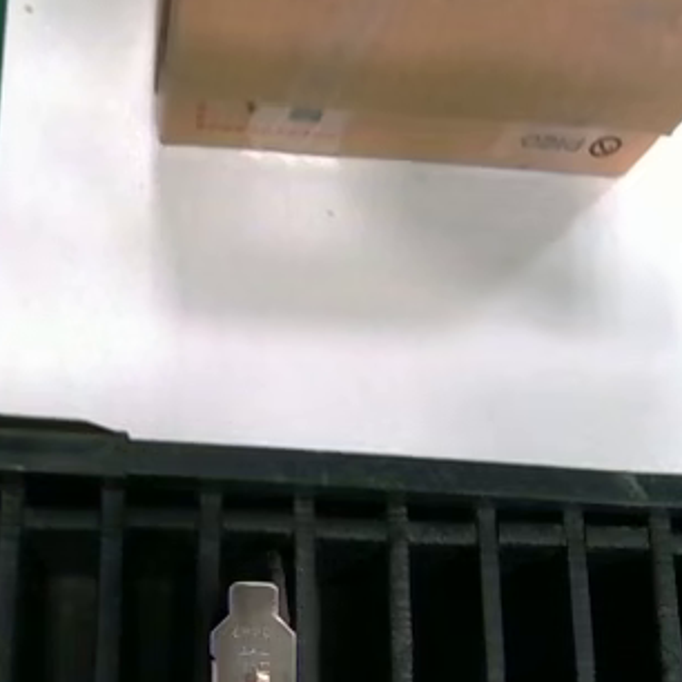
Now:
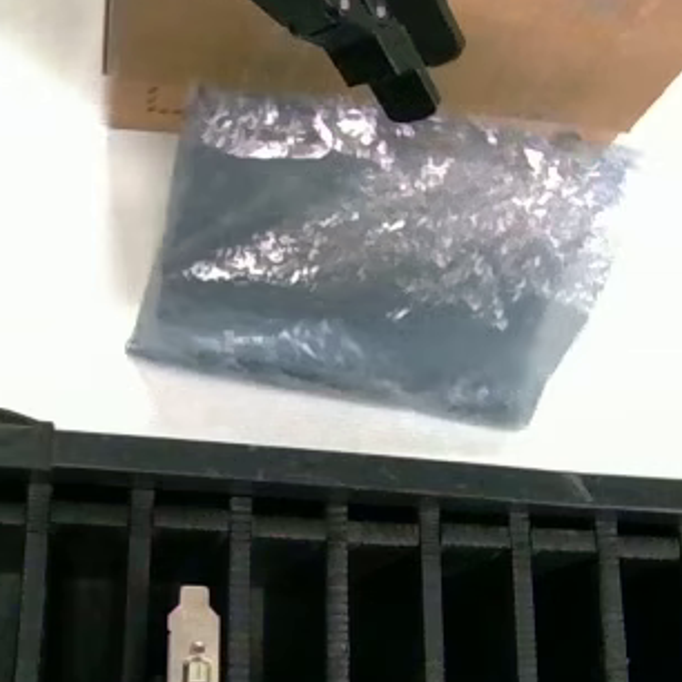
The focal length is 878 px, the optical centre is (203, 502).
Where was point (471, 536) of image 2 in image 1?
[527, 534]
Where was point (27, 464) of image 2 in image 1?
[103, 472]
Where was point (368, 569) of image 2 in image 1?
[427, 566]
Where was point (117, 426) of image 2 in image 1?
[174, 433]
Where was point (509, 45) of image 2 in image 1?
[551, 54]
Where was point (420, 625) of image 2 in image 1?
[479, 620]
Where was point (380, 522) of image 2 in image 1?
[439, 522]
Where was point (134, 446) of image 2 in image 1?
[204, 453]
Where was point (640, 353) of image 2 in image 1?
out of view
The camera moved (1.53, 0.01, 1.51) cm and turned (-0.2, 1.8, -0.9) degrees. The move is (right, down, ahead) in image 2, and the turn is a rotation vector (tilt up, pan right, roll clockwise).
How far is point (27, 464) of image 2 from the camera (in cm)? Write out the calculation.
In image 1: (103, 472)
Lens distortion: small
Without the rotation = (103, 472) rotated by (0.2, -1.8, 0.9) degrees = (75, 467)
Disparity in x = 75 - 27 = 48 px
Pixels from centre = 75 - 203 = -128 px
Depth = (focal length × move right - pixels from centre × move ahead) / disparity = (878 × 1.53 - (-128) × 1.51) / 48 = (1343.34 - (-193.28)) / 48 = 1536.62 / 48 = 32.0 cm
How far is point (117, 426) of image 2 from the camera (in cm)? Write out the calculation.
In image 1: (174, 433)
Lens distortion: small
Without the rotation = (174, 433) rotated by (0.2, -1.8, 0.9) degrees = (147, 429)
Disparity in x = 147 - 117 = 30 px
Pixels from centre = 147 - 203 = -56 px
Depth = (focal length × move right - pixels from centre × move ahead) / disparity = (878 × 1.53 - (-56) × 1.51) / 30 = (1343.34 - (-84.56)) / 30 = 1427.9 / 30 = 47.6 cm
